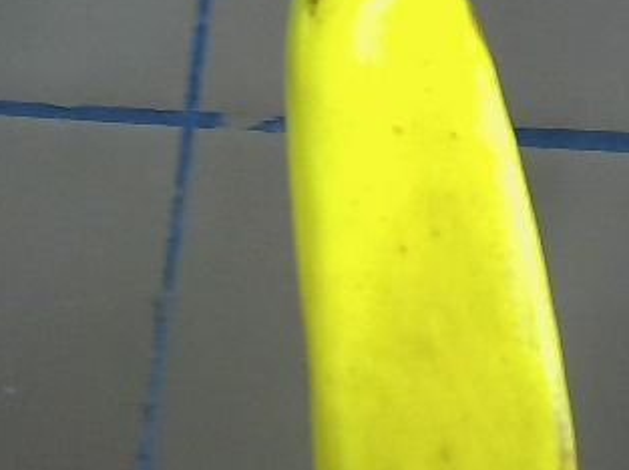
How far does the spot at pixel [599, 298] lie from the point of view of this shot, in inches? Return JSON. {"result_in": 17.4}
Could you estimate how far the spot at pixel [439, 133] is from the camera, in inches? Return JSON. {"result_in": 5.1}
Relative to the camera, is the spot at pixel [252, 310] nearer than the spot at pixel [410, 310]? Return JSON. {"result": false}
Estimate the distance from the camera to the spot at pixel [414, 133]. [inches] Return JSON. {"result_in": 5.0}
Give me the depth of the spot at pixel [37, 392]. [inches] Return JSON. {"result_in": 23.6}
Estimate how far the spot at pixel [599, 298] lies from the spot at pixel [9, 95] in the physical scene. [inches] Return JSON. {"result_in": 16.3}
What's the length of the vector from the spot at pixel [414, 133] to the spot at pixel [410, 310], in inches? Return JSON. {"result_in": 1.0}
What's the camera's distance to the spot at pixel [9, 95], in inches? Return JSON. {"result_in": 25.1}
